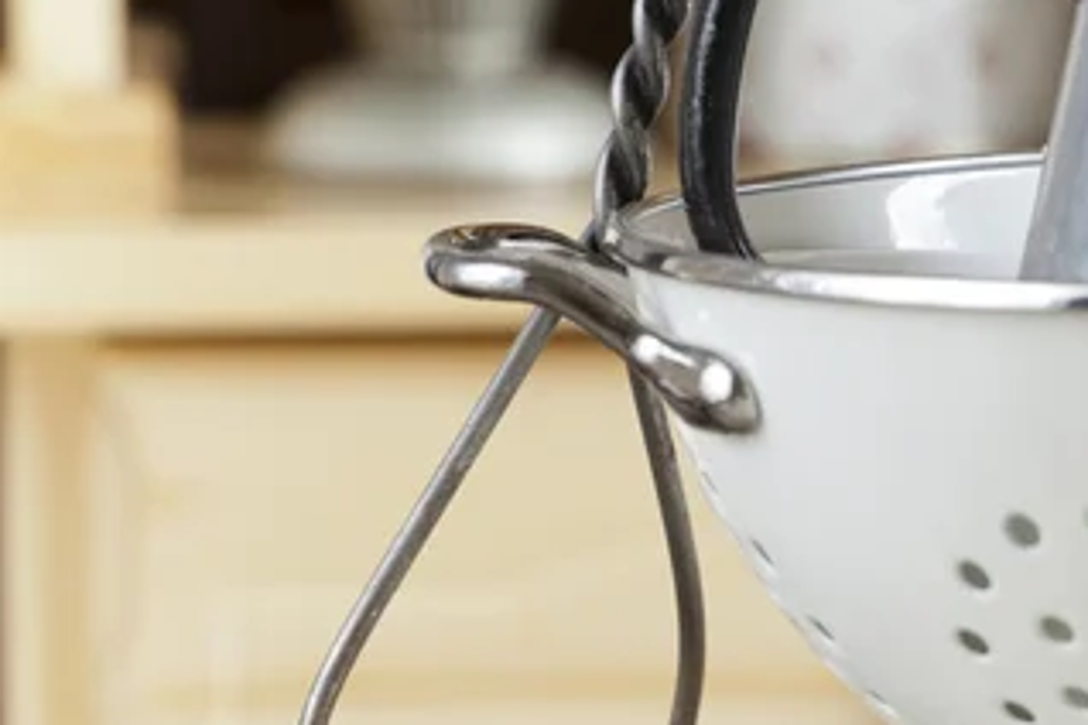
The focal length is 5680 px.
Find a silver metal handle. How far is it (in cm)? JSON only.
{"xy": [593, 312], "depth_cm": 67.6}
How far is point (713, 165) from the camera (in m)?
0.67
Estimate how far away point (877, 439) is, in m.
0.64
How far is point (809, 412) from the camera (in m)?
0.64
